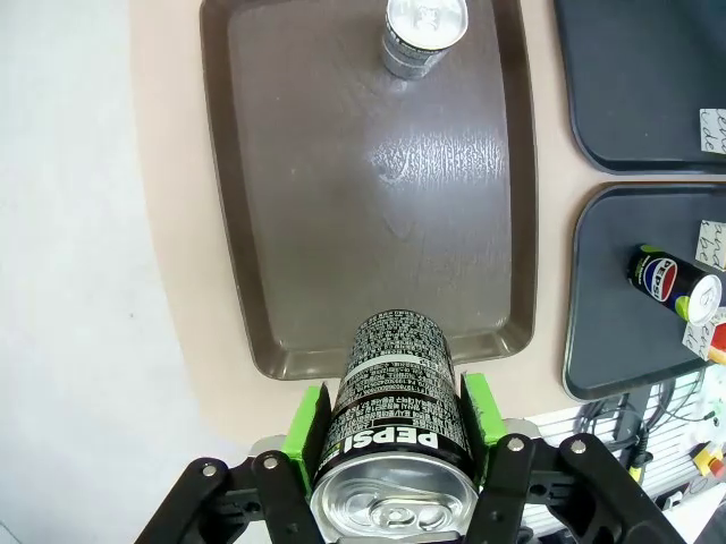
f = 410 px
In this photo, of the surface at (59, 445) and the surface at (244, 435), the one closer to the camera is the surface at (244, 435).
The Euclidean distance from the surface at (623, 254) to the surface at (141, 19) measures 57.1 centimetres.
The depth at the surface at (74, 195) is 38.4 centimetres.
The range from the camera to the surface at (332, 265) is 39.5 centimetres.
The estimated distance from the surface at (332, 265) to the surface at (74, 195) is 31.4 centimetres.
From the lens, the surface at (224, 251) is about 39.2 centimetres away.
